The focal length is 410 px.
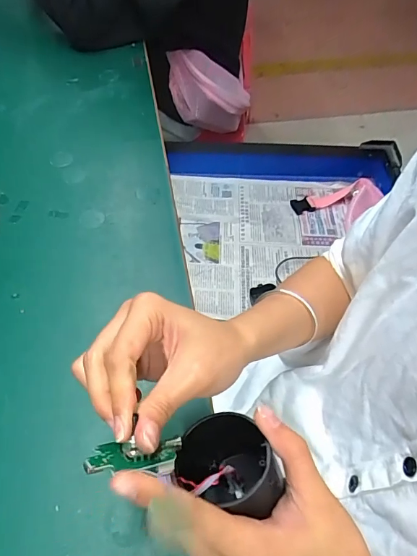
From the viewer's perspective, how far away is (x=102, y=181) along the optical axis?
0.52 m

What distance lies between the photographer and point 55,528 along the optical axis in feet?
0.94

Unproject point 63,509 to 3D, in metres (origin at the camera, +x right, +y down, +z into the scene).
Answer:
(-0.107, 0.171, 0.292)

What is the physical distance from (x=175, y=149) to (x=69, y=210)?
45.7 cm

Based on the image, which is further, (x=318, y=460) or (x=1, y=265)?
(x=1, y=265)

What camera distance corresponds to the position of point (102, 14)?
709mm

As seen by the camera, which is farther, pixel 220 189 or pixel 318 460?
pixel 220 189

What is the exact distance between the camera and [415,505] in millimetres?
258

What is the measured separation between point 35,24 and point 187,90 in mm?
310

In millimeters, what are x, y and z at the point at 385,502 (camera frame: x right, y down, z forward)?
(119, 153, 281)

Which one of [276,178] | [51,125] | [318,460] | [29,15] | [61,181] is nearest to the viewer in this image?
[318,460]

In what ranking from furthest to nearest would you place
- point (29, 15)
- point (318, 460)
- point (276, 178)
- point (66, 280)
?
point (276, 178) → point (29, 15) → point (66, 280) → point (318, 460)

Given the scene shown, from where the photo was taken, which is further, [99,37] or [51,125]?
[99,37]

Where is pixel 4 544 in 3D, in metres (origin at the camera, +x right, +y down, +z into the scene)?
(-0.144, 0.188, 0.275)

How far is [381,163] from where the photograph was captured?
89.7 centimetres

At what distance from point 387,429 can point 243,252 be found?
0.53 m

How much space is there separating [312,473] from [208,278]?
21.93 inches

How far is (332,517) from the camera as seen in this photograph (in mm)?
211

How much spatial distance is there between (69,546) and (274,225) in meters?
0.68

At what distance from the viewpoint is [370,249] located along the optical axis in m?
0.35

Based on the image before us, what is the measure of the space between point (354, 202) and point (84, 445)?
2.410 ft

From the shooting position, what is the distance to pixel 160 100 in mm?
925

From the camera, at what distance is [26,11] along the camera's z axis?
2.405 ft
